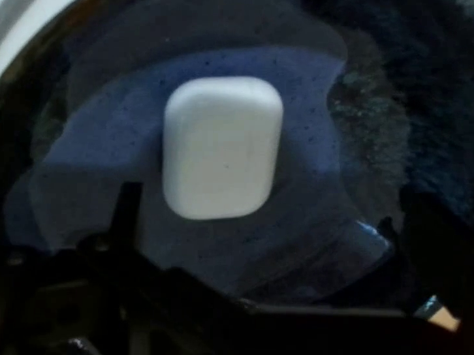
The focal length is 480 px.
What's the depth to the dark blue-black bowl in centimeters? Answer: 15.7 cm
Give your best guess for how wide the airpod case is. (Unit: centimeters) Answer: 4.5 cm
